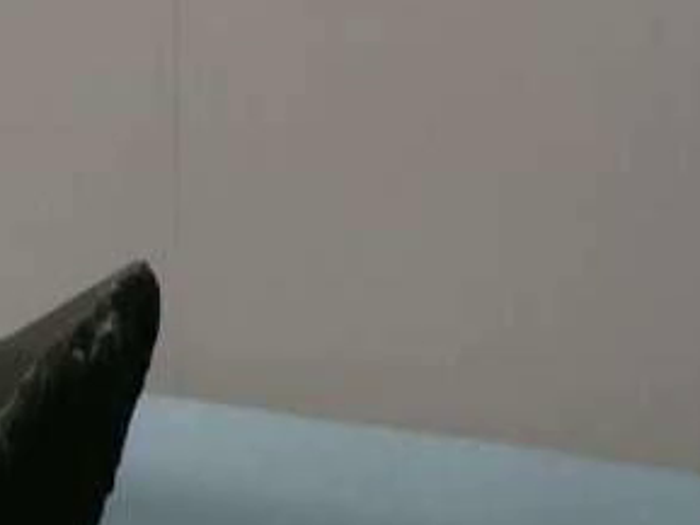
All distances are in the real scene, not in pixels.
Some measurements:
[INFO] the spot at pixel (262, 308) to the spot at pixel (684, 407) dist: 36.5 cm
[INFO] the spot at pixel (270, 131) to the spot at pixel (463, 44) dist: 18.4 cm
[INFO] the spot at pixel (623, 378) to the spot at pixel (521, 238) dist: 11.3 cm
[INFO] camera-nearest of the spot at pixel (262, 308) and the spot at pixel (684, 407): the spot at pixel (684, 407)
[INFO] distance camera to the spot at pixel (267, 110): 69.9 cm
